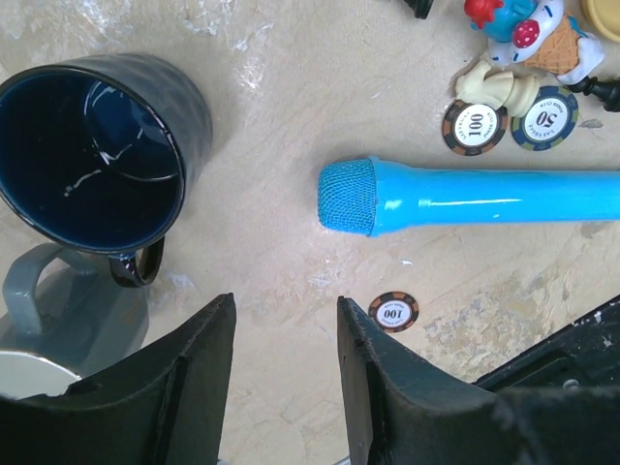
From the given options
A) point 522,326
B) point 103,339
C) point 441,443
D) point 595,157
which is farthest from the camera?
point 522,326

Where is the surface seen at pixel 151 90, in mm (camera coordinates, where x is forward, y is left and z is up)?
(181, 69, 62)

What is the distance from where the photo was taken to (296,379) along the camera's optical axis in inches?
14.51

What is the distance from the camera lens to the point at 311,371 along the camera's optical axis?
36.3 centimetres

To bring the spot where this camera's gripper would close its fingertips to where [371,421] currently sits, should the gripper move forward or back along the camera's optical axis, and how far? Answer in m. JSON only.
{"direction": "back", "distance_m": 0.073}

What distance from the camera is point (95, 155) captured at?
0.832ft

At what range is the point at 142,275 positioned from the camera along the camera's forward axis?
0.777 ft

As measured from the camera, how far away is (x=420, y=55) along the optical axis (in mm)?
242

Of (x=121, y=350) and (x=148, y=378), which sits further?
(x=121, y=350)

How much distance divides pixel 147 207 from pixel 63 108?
68 mm

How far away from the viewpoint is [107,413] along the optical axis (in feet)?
0.17

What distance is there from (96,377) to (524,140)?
0.884ft

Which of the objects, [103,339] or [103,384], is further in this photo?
[103,339]

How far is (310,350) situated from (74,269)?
0.625 ft

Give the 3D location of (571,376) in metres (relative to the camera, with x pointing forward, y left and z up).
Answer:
(0.349, -0.221, -0.122)

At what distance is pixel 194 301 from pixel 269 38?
7.87 inches

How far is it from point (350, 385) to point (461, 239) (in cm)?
22.2

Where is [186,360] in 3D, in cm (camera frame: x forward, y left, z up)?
(8.7, 2.6, -2.7)

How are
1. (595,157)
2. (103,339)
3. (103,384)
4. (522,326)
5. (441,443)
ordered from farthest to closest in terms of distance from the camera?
1. (522,326)
2. (595,157)
3. (103,339)
4. (103,384)
5. (441,443)

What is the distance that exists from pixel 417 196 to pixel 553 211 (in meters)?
0.09

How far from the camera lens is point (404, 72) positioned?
24.6 cm

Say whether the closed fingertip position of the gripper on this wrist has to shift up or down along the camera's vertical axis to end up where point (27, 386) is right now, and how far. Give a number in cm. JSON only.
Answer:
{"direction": "down", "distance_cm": 5.4}

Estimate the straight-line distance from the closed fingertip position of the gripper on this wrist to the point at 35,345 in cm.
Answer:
14.5

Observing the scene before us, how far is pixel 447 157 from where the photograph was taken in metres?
0.27

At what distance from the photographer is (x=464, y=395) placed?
63 mm

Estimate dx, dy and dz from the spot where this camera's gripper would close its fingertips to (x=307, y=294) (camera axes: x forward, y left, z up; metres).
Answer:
(0.175, -0.007, -0.023)
